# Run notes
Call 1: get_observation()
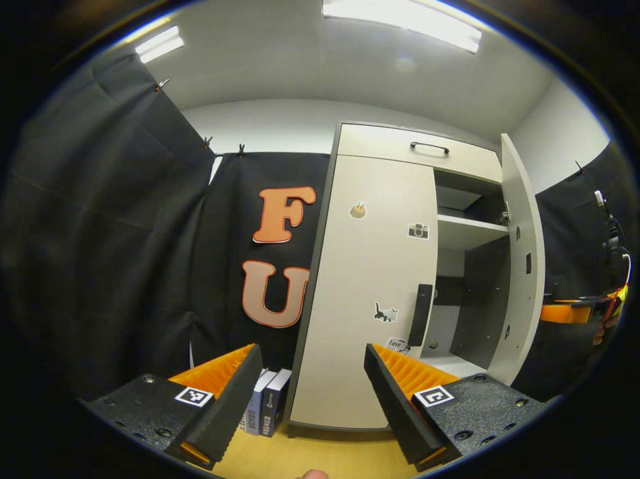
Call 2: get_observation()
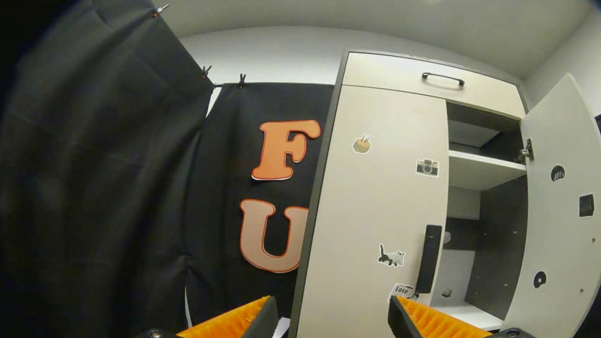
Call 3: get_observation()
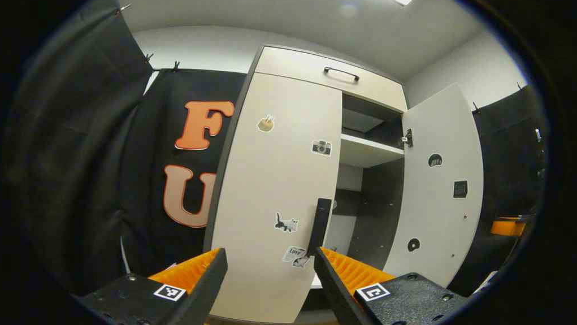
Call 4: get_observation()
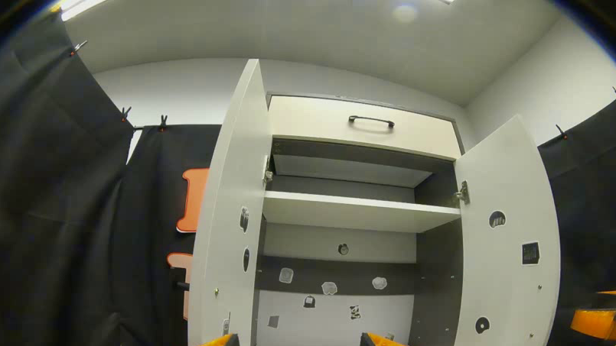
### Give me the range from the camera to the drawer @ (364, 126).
Close to 0.560 m.

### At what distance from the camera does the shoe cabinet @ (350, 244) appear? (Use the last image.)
Estimated at 0.797 m.

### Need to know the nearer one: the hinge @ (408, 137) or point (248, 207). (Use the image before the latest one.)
Point (248, 207) is closest.

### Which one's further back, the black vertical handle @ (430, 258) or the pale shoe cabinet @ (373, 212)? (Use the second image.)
The pale shoe cabinet, it's more distant.

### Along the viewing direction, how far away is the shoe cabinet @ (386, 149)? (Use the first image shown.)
The camera is 0.530 m from the shoe cabinet @ (386, 149).

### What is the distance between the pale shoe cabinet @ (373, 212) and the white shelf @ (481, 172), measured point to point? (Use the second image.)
Close to 0.350 m.

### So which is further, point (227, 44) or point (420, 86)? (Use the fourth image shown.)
Point (420, 86), it's more distant.

